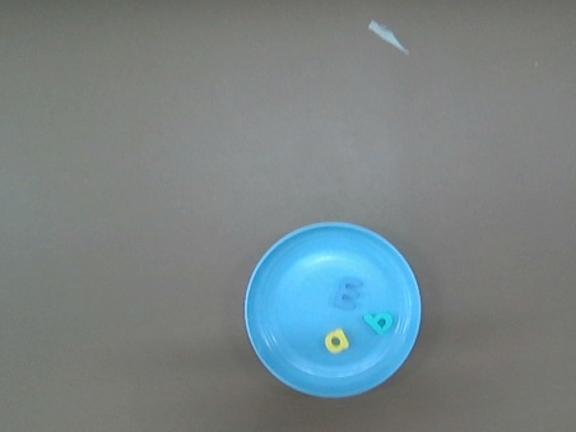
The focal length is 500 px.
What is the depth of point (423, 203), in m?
0.572
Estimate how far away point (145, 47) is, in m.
0.552
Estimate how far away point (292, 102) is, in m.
0.560
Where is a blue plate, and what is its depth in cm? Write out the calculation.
Pixel: (333, 293)
Opposite edges: (245, 310), (419, 310)
Apparent size = 419 - 245 = 174 px
True size ≈ 19.6 cm
Depth = focal length × true size / apparent size = 500 × 19.6 / 174 = 56.3 cm
